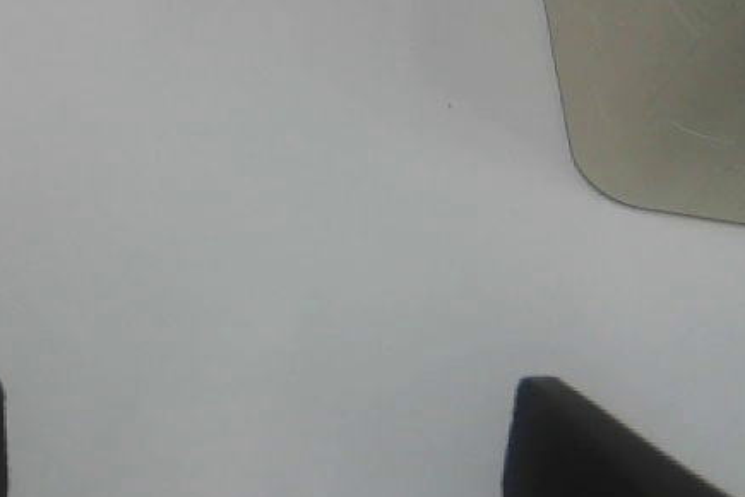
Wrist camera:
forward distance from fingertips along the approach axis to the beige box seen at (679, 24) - 26 cm
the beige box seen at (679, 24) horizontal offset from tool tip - Right: 18 cm
